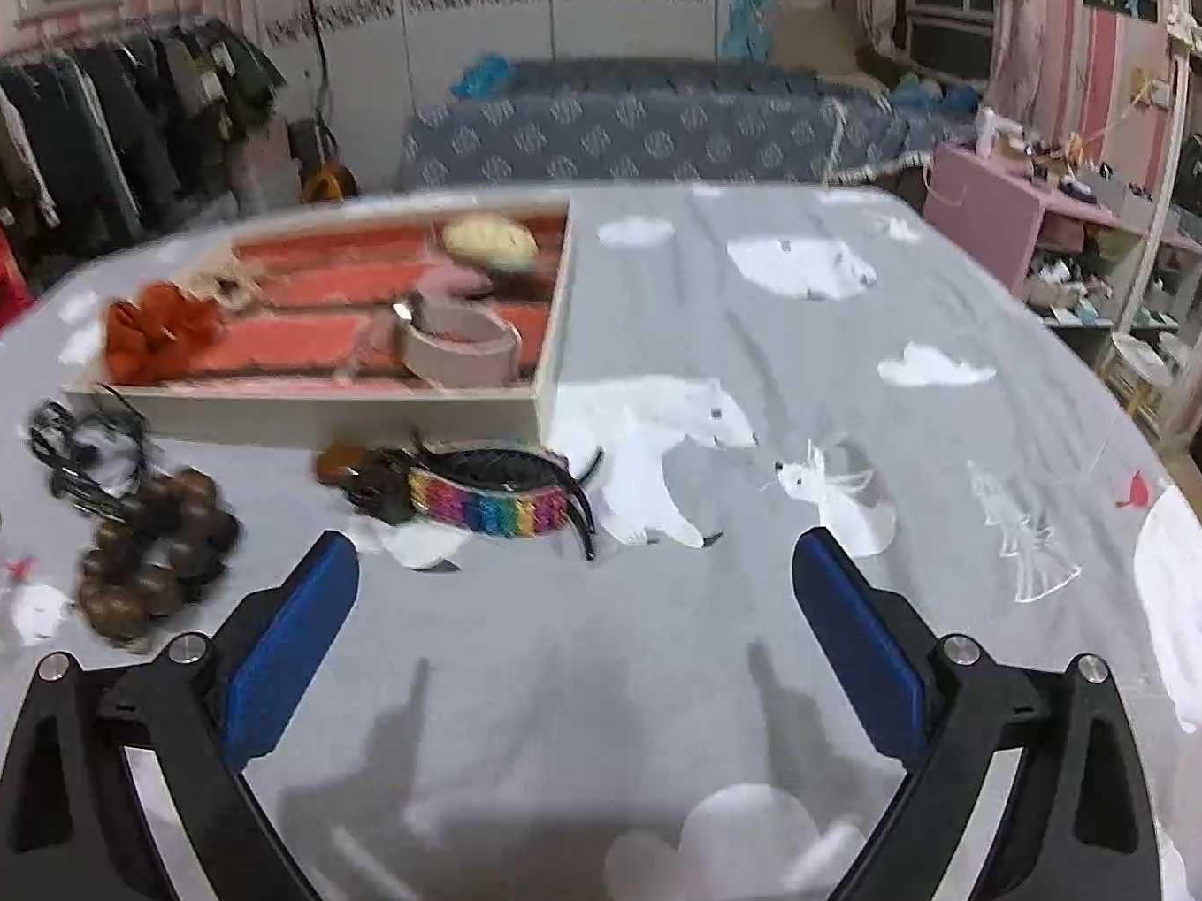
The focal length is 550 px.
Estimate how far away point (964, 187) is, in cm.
126.4
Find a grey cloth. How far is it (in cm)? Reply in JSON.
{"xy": [509, 734], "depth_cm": 13.6}
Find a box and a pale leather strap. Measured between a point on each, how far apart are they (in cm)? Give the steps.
Box: at (264, 410), depth ≈ 23.2 cm
Pale leather strap: at (465, 347), depth ≈ 25.4 cm
Offset in the image plane ≈ 10.2 cm
Depth offset = 25.4 - 23.2 = 2.2 cm
Straight-line distance = √(offset in the image plane² + depth offset²) = √(10.2² + 2.2²) = 10.4 cm
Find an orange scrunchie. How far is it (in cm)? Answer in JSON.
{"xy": [151, 339], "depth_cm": 27.8}
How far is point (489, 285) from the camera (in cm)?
33.8
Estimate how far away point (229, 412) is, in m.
0.236
